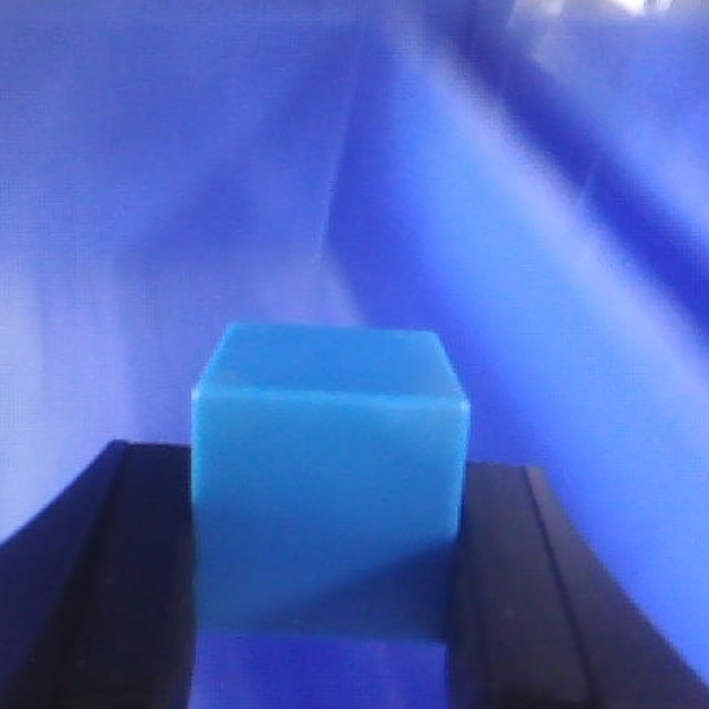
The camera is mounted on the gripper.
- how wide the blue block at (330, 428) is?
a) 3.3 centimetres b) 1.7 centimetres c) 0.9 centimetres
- a
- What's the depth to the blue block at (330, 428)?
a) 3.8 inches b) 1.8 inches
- a
